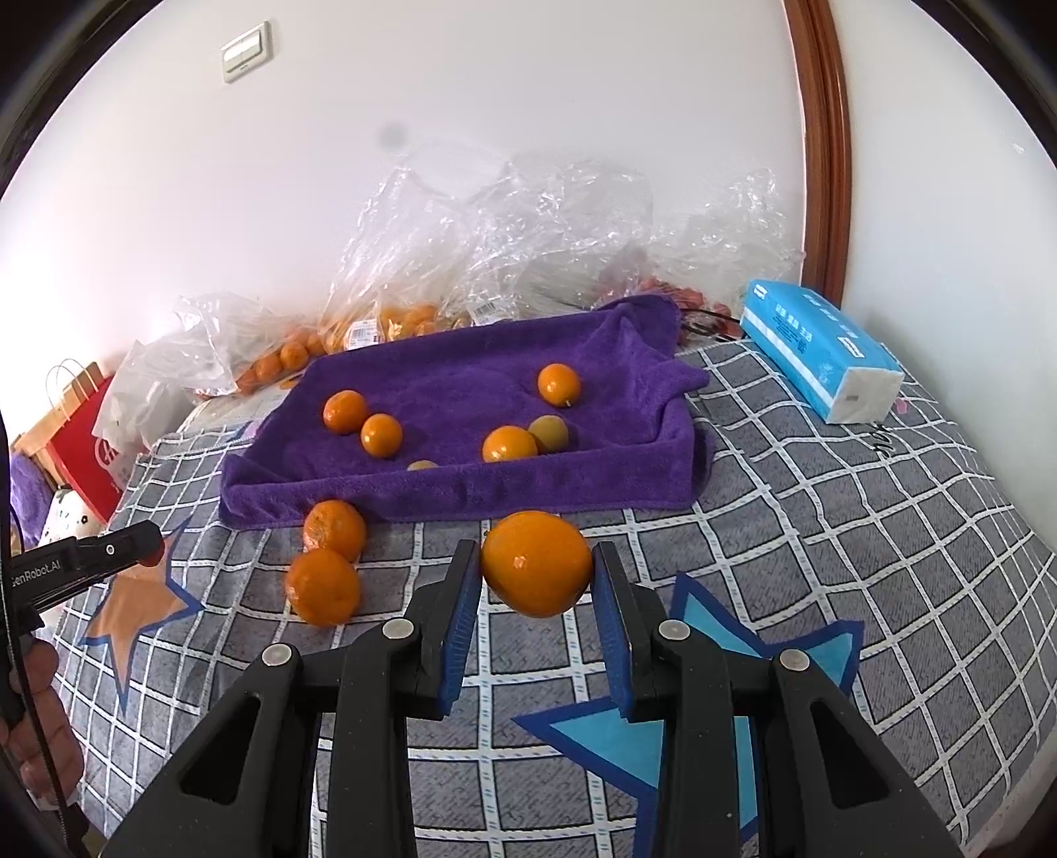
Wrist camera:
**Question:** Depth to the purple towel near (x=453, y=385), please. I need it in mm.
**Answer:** 362 millimeters

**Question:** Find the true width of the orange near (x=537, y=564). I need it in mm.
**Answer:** 31 millimeters

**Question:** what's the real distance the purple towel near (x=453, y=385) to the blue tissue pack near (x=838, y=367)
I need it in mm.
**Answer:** 322 millimeters

